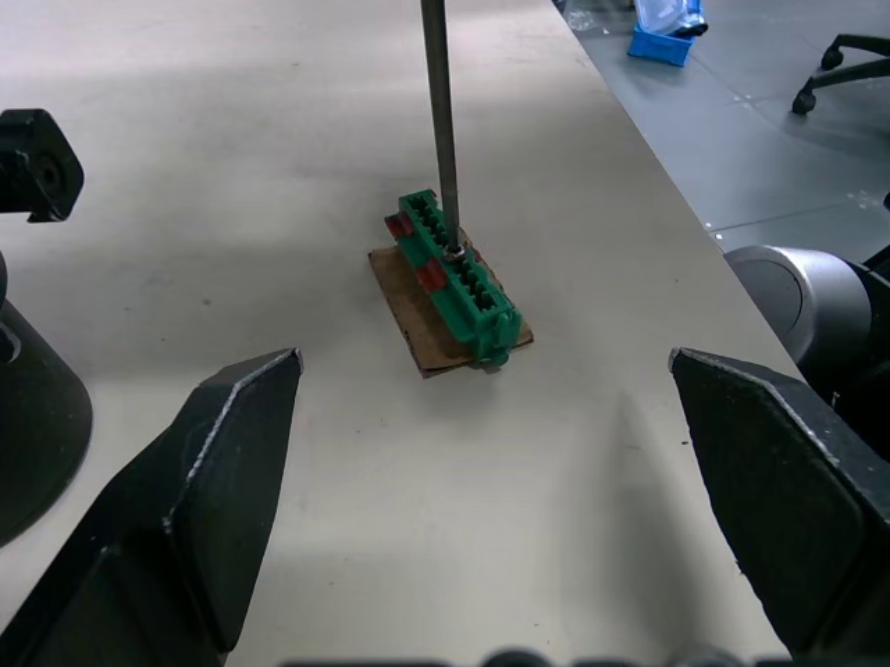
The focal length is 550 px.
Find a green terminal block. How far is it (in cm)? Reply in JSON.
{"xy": [474, 306], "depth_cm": 10.5}
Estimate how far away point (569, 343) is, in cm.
12.7
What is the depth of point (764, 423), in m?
0.072
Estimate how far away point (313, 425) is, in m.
0.114
